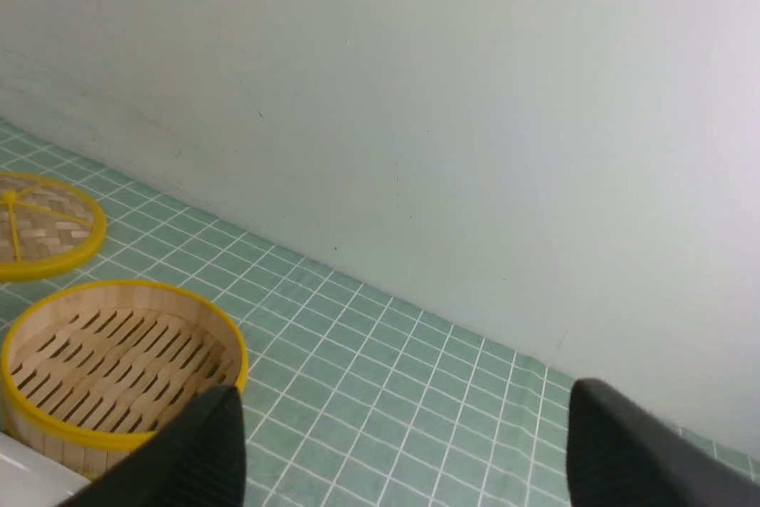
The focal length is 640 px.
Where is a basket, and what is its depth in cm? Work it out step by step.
Position in the image: (122, 345)
Endpoints: (6, 426), (210, 304)
Size in the image = √((210 − 6)² + (426 − 304)²) = 238 px
Real size ≈ 23.3 cm
Distance from the camera = focal length × real size / size in the image = 640 × 23.3 / 238 = 62.7 cm
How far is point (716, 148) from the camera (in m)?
0.677
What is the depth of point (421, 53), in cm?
74.3
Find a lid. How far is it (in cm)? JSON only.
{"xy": [5, 226], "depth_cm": 80.4}
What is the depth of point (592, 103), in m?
0.700
